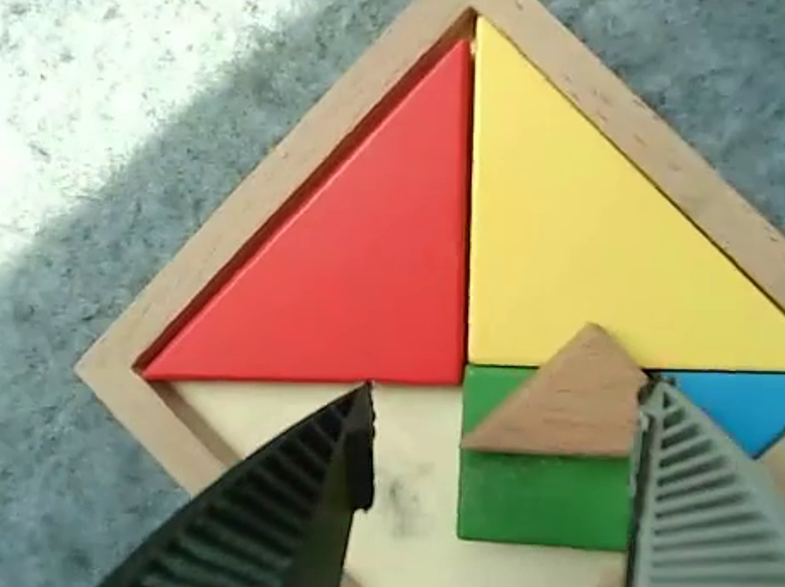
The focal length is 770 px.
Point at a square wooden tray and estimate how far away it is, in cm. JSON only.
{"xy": [276, 194], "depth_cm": 15.9}
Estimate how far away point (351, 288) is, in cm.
15.6
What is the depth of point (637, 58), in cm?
15.4
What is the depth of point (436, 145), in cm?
15.2
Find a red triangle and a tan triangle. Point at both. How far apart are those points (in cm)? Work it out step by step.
Red triangle: pixel (377, 262), depth ≈ 15.5 cm
Tan triangle: pixel (561, 397), depth ≈ 14.8 cm
Offset in the image plane ≈ 4.4 cm
Depth offset = 15.5 - 14.8 = 0.7 cm
Total distance = sqrt(offset in the image plane^2 + depth offset^2) = sqrt(4.4^2 + 0.7^2) = 4.5 cm
